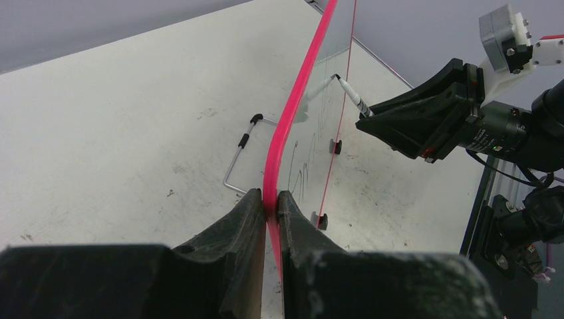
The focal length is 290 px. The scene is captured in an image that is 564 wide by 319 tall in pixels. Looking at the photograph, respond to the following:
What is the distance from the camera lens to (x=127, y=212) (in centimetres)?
36.0

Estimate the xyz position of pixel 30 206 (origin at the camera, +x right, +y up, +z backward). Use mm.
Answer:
(-287, -50, -326)

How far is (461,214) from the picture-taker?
582 mm

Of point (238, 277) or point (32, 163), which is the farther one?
point (32, 163)

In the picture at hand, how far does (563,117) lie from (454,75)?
0.098m

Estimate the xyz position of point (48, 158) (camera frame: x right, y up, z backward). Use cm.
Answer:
(-29.3, 0.6, -35.9)

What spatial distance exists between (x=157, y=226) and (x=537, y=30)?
0.848 m

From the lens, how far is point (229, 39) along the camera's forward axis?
1.978ft

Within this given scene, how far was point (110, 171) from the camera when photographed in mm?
379

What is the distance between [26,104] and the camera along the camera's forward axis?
0.384 m

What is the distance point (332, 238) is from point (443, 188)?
1.033ft

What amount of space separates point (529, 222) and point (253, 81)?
1.908ft

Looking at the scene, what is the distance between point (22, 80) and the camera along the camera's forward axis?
1.308 ft

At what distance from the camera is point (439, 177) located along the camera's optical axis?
618mm

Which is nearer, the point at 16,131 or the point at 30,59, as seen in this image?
the point at 16,131

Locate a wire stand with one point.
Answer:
(244, 141)

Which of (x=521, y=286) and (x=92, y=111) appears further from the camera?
(x=521, y=286)

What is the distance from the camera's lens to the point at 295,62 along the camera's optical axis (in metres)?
0.644
